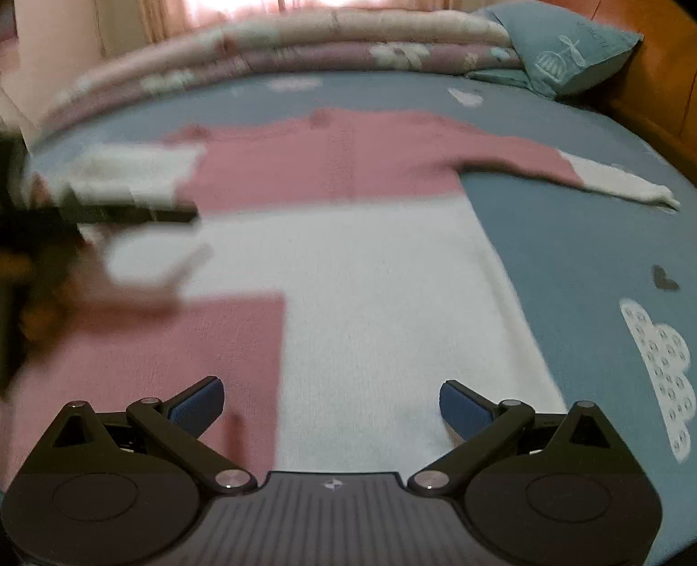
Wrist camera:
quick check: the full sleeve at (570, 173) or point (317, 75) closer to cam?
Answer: Closer: the full sleeve at (570, 173)
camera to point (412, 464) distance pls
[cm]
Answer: Looks like 12.5 centimeters.
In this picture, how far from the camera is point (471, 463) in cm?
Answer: About 6.1 centimeters from the camera.
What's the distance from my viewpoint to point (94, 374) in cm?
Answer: It's roughly 15.3 centimeters from the lens.
